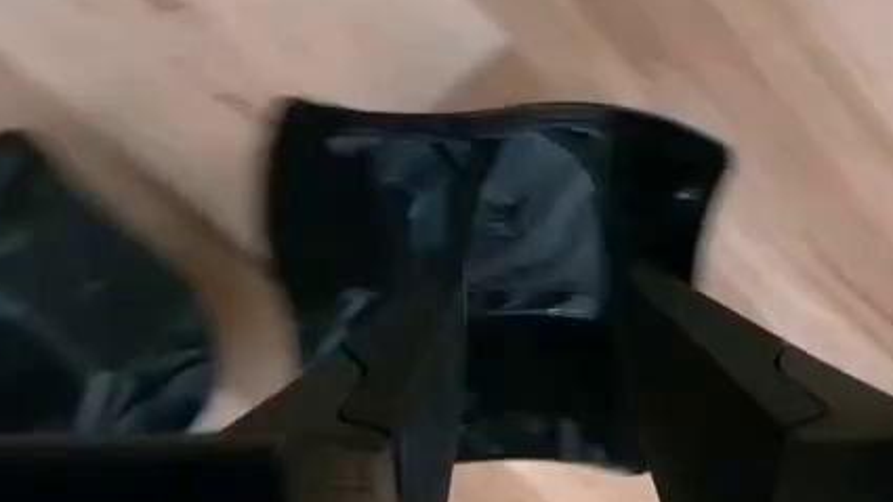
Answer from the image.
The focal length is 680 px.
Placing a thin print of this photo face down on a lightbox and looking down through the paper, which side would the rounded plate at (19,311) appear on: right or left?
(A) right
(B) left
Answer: (A)
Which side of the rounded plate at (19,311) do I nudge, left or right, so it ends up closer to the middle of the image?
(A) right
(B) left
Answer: (B)
